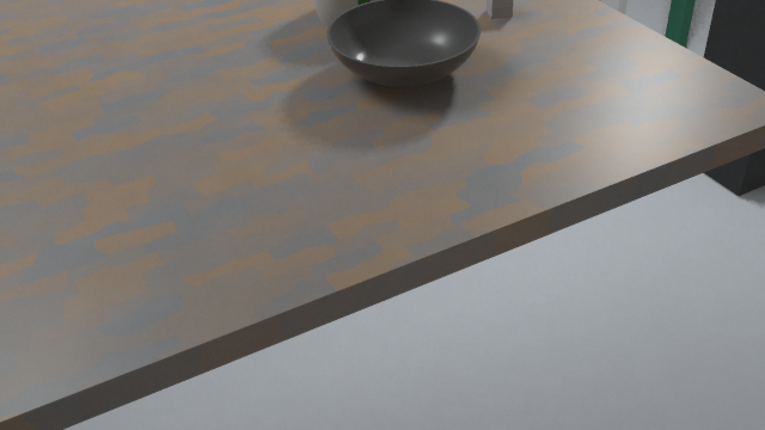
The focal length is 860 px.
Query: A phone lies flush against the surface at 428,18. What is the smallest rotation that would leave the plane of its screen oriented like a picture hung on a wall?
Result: ~33°
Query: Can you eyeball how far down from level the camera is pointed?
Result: ~38°
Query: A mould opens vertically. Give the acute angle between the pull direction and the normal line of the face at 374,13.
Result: ~66°
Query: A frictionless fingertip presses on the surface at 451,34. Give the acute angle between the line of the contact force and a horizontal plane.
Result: ~42°
